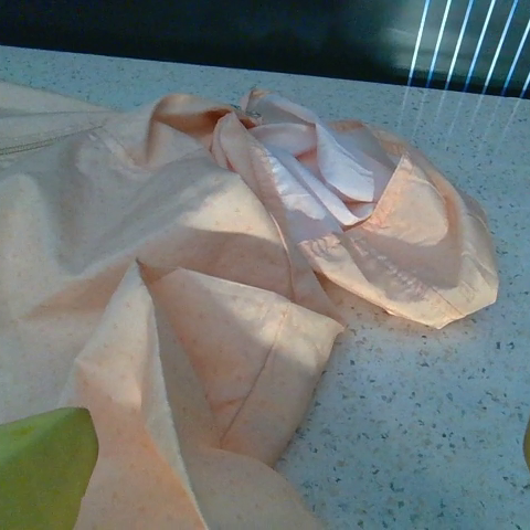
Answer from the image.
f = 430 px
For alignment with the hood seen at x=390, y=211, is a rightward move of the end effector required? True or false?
true
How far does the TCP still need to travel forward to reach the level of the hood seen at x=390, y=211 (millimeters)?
about 144 millimeters
